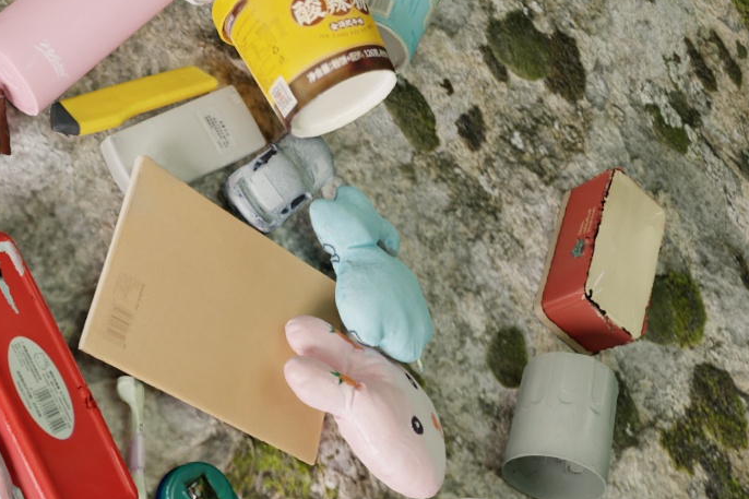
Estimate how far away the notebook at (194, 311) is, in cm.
71.6
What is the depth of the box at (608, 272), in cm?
94.8
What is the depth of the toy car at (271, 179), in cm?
78.4
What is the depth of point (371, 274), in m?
0.76
